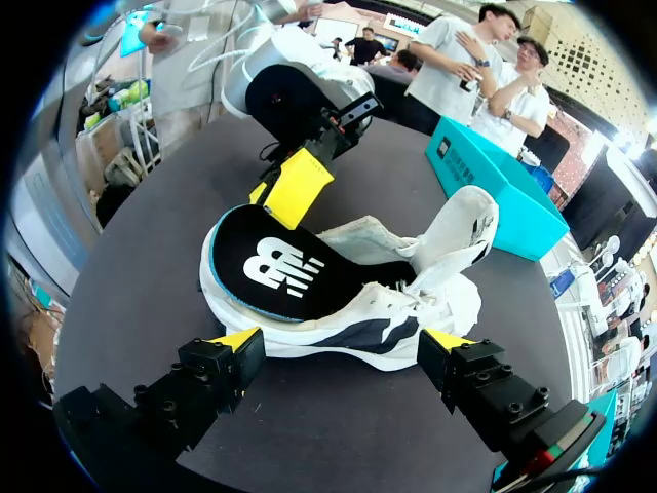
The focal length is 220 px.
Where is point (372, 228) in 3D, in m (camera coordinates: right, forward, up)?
(0.021, 0.151, 0.017)

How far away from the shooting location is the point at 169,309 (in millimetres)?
175

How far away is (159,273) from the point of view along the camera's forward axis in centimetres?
19.4

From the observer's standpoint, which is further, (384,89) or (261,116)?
(384,89)

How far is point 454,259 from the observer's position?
0.341 feet

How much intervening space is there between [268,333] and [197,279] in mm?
142

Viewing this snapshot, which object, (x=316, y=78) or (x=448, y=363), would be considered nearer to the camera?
(x=448, y=363)

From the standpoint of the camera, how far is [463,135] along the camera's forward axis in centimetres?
38.1

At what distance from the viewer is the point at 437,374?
8.0cm

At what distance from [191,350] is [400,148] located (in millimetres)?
636

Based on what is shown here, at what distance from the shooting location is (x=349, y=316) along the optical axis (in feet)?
0.418

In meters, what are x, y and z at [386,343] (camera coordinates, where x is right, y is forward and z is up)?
(0.036, 0.167, -0.076)

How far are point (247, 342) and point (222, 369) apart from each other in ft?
0.085

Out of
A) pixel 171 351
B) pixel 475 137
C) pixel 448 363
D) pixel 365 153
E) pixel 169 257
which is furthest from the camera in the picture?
pixel 475 137

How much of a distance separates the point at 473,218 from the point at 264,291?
141 mm

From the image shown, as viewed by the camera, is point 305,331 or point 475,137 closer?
point 305,331

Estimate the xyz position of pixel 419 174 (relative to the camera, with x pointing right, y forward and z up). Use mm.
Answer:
(185, 476, 190)

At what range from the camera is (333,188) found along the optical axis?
35.7 centimetres

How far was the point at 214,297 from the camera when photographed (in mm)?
117

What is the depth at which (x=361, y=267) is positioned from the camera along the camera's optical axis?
17.2cm

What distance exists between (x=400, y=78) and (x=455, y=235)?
1.609 metres

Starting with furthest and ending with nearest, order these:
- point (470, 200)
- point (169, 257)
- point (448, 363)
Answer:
point (169, 257) > point (470, 200) > point (448, 363)

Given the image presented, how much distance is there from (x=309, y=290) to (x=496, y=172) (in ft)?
1.164
